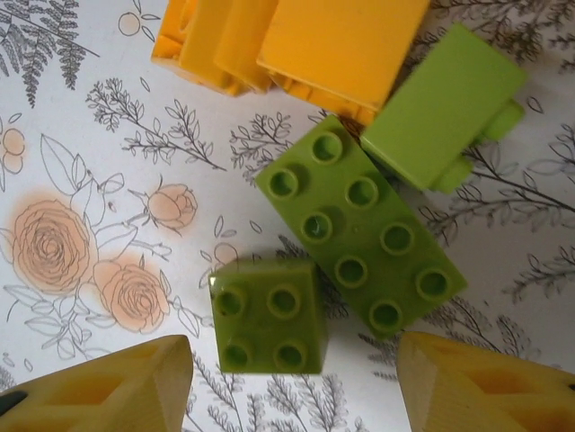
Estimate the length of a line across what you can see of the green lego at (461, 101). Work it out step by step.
Physical size ≈ 3.2 cm
Edge pixels: (399, 174), (501, 55)
Apparent size = sqrt((501 - 399)^2 + (174 - 55)^2) = 157 px
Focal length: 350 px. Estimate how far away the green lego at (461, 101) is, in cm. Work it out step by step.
Depth = focal length * physical size / apparent size = 350 * 3.2 / 157 = 7.1 cm
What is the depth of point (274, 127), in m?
0.12
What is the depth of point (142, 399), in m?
0.07
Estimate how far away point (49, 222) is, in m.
0.14
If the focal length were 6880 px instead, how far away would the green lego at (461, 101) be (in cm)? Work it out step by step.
Depth = focal length * physical size / apparent size = 6880 * 3.2 / 157 = 140.2 cm
